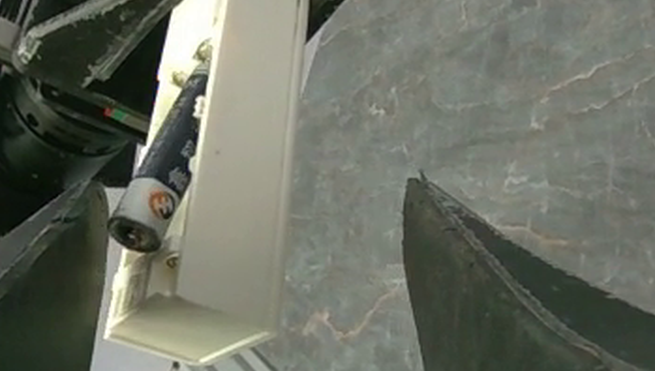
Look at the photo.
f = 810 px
From the viewpoint of this photo, pixel (76, 205) is 12.8 centimeters away.
The estimated depth of pixel (231, 180) from the camera is 14.8 centimeters.
From where the picture was taken, pixel (267, 283) is about 14.4 centimeters away.
The estimated depth of pixel (485, 265) from the camera is 10.4 centimeters.
The vector from pixel (500, 257) to pixel (141, 225) has a length of 6.6 centimeters.
Comparing pixel (141, 225) with pixel (500, 257), the object at greater depth is pixel (141, 225).
